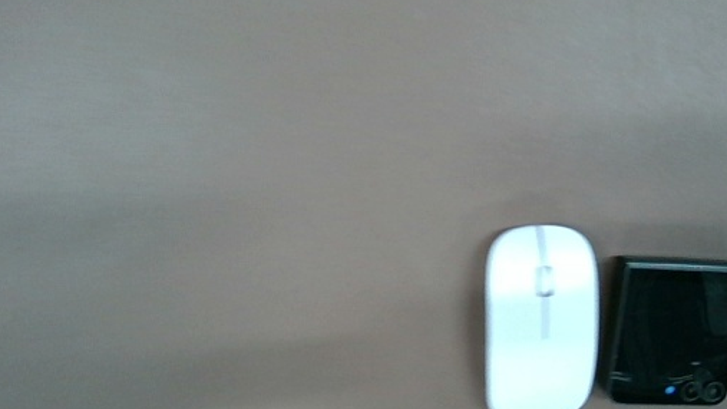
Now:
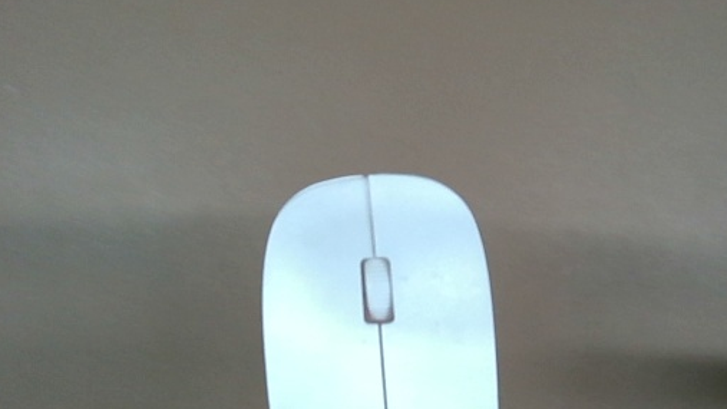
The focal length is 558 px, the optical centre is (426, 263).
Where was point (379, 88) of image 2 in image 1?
out of view
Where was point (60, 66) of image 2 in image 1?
out of view
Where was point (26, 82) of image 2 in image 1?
out of view
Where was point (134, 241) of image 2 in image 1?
out of view
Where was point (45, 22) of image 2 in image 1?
out of view
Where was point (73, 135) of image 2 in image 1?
out of view
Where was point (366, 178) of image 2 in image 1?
moved
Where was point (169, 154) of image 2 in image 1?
out of view
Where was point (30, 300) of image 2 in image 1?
out of view
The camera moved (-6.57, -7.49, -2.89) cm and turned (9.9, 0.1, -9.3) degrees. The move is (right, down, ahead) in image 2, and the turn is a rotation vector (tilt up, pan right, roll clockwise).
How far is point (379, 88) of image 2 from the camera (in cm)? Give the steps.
Same point in image 1: out of view, so can't triangulate
Estimated depth ≈ 30.3 cm
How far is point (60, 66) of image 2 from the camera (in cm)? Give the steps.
Same point in image 1: out of view, so can't triangulate
Estimated depth ≈ 29.4 cm
